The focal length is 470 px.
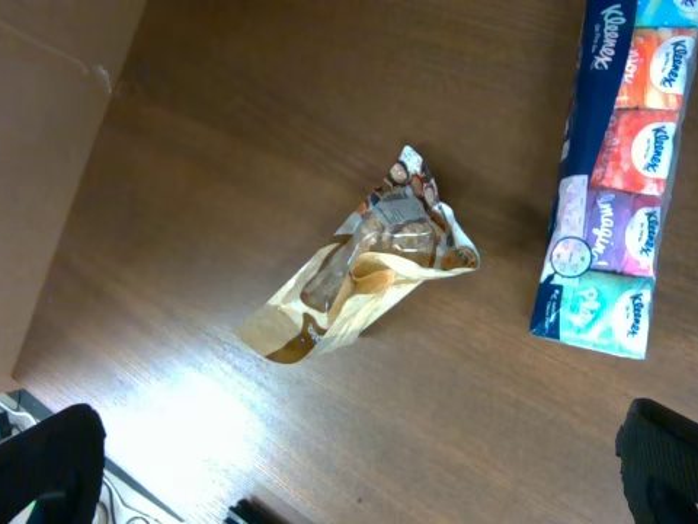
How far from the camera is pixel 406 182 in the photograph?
408mm

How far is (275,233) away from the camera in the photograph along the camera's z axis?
0.47 m

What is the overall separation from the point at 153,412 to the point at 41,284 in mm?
226

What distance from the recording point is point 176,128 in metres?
0.53

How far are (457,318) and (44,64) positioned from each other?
0.48m

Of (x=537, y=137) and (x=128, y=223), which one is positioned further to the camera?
(x=128, y=223)

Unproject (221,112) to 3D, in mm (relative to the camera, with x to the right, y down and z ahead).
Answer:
(-132, -155, 502)

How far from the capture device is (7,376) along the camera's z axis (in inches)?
24.14

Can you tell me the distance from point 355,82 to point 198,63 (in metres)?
0.19

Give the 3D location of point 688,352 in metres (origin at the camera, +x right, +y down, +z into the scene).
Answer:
(0.245, 0.066, 0.322)

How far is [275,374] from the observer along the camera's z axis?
1.507 ft

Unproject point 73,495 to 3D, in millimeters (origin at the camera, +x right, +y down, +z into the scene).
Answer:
(-52, 44, 92)

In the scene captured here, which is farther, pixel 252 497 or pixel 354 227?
pixel 252 497

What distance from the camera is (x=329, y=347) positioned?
0.38 meters

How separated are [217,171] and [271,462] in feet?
0.97

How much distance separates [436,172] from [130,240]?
13.87 inches

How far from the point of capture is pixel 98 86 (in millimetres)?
551

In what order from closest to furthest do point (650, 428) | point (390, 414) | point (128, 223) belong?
point (650, 428) → point (390, 414) → point (128, 223)

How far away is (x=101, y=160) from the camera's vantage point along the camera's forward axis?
1.866 ft

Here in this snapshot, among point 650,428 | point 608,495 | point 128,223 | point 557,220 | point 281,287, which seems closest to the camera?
point 650,428

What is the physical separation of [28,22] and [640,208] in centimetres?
56.1

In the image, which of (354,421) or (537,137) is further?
(354,421)

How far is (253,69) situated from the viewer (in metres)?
0.49
